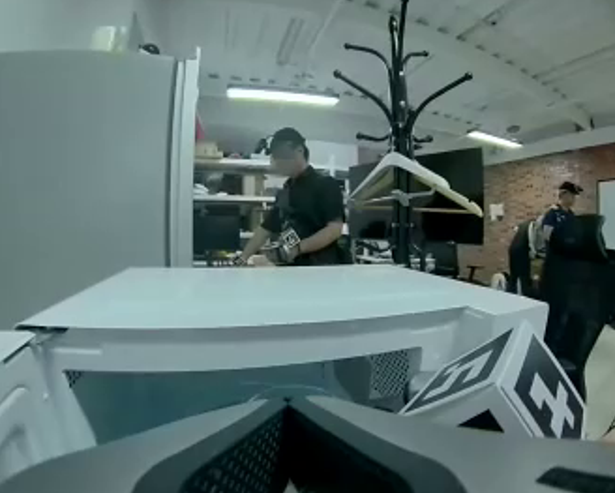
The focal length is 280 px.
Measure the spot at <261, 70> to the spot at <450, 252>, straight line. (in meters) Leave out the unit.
3.31
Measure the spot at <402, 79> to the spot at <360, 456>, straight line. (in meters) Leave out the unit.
0.91
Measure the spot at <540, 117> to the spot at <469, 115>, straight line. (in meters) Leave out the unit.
1.12
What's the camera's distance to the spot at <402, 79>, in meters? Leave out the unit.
0.74
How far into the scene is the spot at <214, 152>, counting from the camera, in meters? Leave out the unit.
2.99
